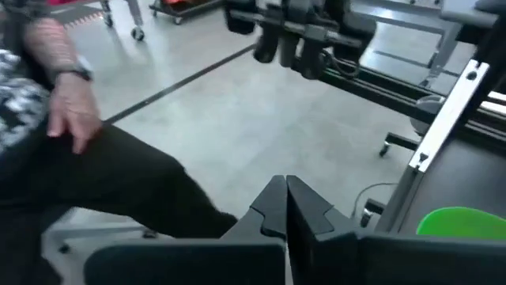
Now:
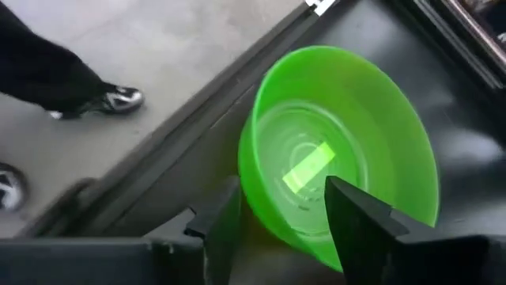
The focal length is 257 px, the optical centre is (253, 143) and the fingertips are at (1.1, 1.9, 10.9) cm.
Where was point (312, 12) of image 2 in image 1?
[417, 170]
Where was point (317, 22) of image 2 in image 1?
[423, 177]
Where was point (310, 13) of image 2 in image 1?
[416, 172]
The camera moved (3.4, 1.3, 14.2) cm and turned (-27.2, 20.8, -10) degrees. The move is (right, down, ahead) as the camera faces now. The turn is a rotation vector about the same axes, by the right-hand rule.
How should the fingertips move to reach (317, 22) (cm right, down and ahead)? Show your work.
Match in image 1: (423, 177)
Lens distortion: small
With the camera's turn undone = (423, 177) rotated by (27.2, -20.8, 10) degrees = (316, 74)
Shift in y = 74 - 22 = 52 px
Pixels from centre = 74 - 143 = -69 px
Depth = (focal length · move down - pixels from centre · move ahead) / shift = (257 · 1.3 - (-69) · 14.2) / 52 = (334.1 - (-979.8)) / 52 = 1313.9 / 52 = 25.3 cm
Right of the camera = (x - centre x) · depth / focal length = (317 - 253) · 25.3 / 257 = 6.3 cm
Down from the camera = (y - centre y) · depth / focal length = (22 - 143) · 25.3 / 257 = -11.9 cm
From the fingertips = (right, down, depth) - fingertips = (6.3, -11.9, 25.3) - (1.1, 1.9, 10.9) = (5.2, -13.8, 14.4) cm
Between the fingers? no
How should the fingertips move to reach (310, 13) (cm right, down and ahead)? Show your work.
Match in image 1: (416, 172)
Lens distortion: small
With the camera's turn undone = (416, 172) rotated by (27.2, -20.8, 10) degrees = (312, 68)
Shift in y = 68 - 13 = 55 px
Pixels from centre = 68 - 143 = -75 px
Depth = (focal length · move down - pixels from centre · move ahead) / shift = (257 · 1.3 - (-75) · 14.2) / 55 = (334.1 - (-1065)) / 55 = 1399.1 / 55 = 25.4 cm
Right of the camera = (x - centre x) · depth / focal length = (310 - 253) · 25.4 / 257 = 5.6 cm
Down from the camera = (y - centre y) · depth / focal length = (13 - 143) · 25.4 / 257 = -12.8 cm
From the fingertips = (right, down, depth) - fingertips = (5.6, -12.8, 25.4) - (1.1, 1.9, 10.9) = (4.5, -14.7, 14.5) cm
Between the fingers? no
